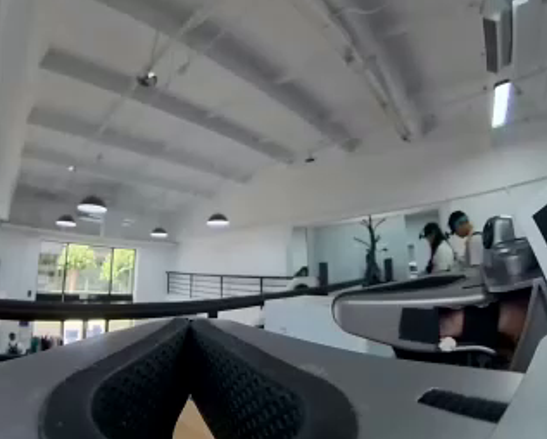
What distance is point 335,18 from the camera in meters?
2.309

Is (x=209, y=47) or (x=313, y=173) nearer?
(x=209, y=47)

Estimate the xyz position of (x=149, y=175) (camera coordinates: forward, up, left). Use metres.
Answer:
(6.150, 1.131, 3.156)

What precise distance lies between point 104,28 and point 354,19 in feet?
9.295

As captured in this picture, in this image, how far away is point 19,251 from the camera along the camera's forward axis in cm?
439.0

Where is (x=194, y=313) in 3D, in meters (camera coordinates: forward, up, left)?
(1.423, -0.549, 0.426)

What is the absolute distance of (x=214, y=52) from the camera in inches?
107.90

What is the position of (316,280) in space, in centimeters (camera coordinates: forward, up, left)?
(607.5, -135.8, -98.2)

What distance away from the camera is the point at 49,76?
2474 mm

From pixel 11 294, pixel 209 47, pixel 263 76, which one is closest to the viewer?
pixel 209 47

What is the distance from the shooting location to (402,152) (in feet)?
18.962

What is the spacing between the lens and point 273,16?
8.072 feet

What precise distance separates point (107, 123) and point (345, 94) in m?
4.162

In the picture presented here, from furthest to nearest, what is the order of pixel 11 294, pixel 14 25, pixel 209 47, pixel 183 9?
pixel 11 294 > pixel 209 47 > pixel 183 9 > pixel 14 25

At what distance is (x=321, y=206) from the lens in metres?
6.411

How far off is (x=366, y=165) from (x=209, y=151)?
3.596 meters

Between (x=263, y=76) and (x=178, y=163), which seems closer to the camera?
(x=263, y=76)

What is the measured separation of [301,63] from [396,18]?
1312 millimetres

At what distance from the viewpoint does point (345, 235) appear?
24.483 feet

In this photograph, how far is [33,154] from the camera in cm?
396.1

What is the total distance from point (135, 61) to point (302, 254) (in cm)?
612.8

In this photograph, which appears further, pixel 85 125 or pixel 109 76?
pixel 85 125

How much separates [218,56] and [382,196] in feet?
14.941
